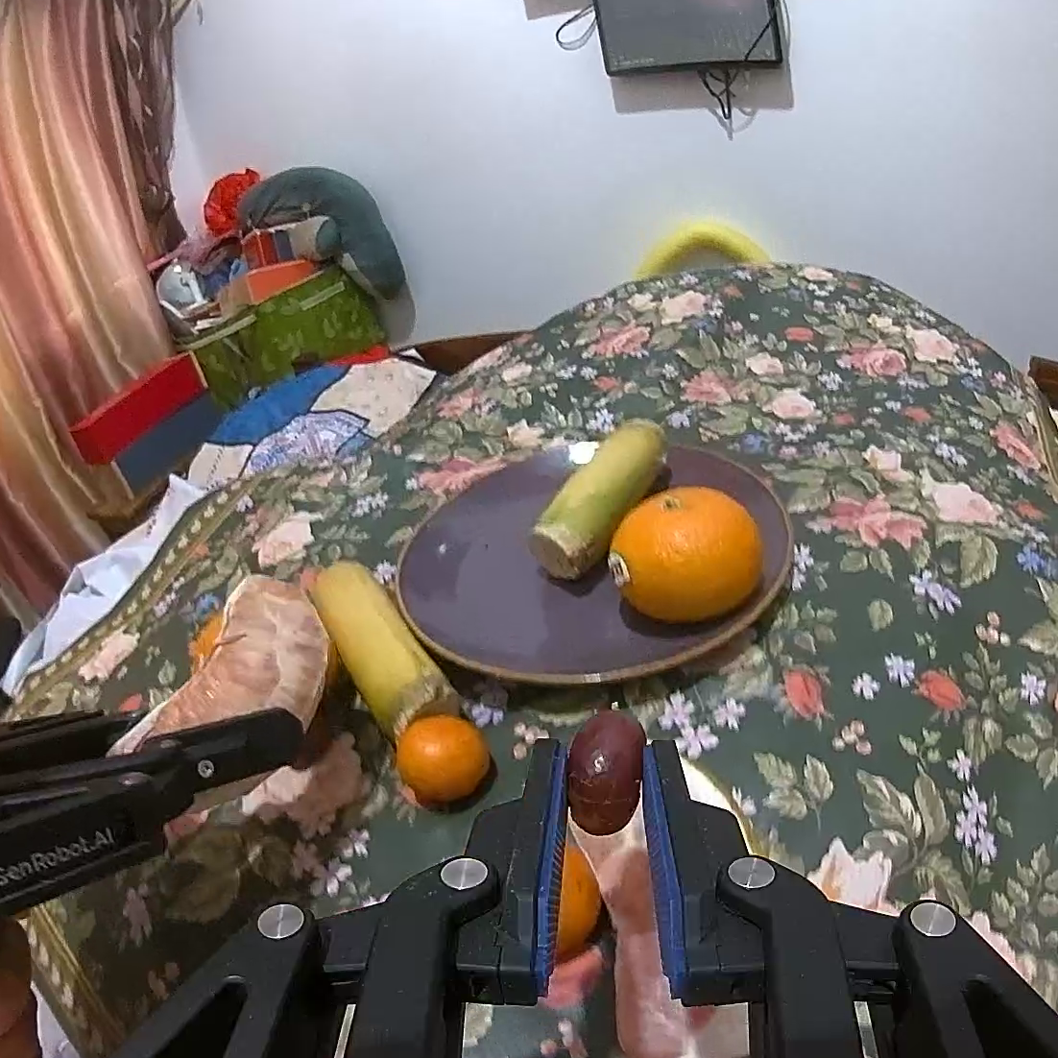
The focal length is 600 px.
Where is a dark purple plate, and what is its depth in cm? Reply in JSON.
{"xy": [472, 589], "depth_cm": 28.9}
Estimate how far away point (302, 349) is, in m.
1.346
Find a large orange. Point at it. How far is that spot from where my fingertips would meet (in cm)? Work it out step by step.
Where the fingertips would meet: pixel (602, 780), depth ≈ 12.9 cm
Large orange: pixel (686, 554), depth ≈ 22.3 cm
Ahead = object depth - fingertip depth = 22.3 - 12.9 = 9.4 cm
Right of the fingertips ≈ 3.3 cm
Down from the fingertips ≈ -6.0 cm
Straight-line distance = √(ahead² + right² + down²) = √(9.4² + 3.3² + (-6.0)²) = 11.6 cm
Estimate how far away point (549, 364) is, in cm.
56.6
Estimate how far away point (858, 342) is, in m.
0.486
